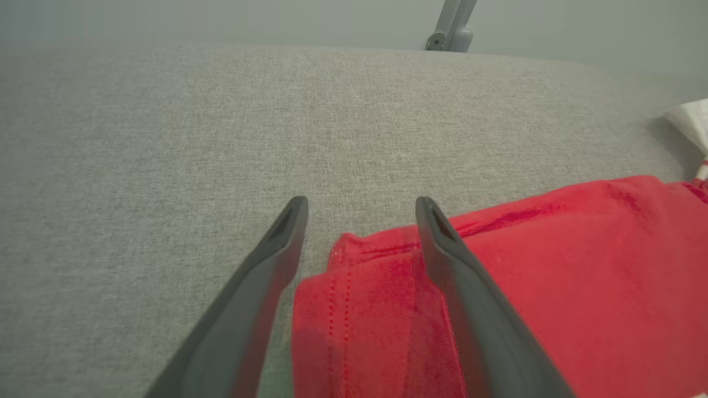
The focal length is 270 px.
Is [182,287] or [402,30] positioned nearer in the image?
[182,287]

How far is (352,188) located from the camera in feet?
0.471

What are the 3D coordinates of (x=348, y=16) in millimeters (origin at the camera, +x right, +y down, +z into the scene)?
(-10, -303, 467)

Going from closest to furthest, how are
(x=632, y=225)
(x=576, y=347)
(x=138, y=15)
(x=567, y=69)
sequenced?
(x=576, y=347), (x=632, y=225), (x=567, y=69), (x=138, y=15)

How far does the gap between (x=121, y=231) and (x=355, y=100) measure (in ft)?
0.487

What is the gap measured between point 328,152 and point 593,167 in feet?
0.569

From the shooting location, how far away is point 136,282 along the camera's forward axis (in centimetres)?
10.9

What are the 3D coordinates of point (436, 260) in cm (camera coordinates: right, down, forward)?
(2.5, 2.2, 8.4)

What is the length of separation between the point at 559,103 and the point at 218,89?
258mm

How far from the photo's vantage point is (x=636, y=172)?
0.176m

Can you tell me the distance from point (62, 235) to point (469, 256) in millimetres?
170

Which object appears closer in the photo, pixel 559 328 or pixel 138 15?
pixel 559 328

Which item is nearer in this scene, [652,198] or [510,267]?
[510,267]

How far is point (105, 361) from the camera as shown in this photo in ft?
0.308

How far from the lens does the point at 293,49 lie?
0.216 meters

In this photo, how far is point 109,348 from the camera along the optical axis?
0.315ft

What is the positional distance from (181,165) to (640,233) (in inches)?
9.71

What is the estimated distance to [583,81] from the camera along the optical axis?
24.7 cm

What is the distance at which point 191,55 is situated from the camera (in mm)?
200

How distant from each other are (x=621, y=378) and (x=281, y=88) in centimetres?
23.0

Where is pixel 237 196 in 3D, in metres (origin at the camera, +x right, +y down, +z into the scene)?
(-0.058, 0.003, 0.134)

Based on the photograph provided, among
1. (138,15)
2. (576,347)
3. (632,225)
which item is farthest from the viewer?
(138,15)

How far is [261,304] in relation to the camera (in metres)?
0.068
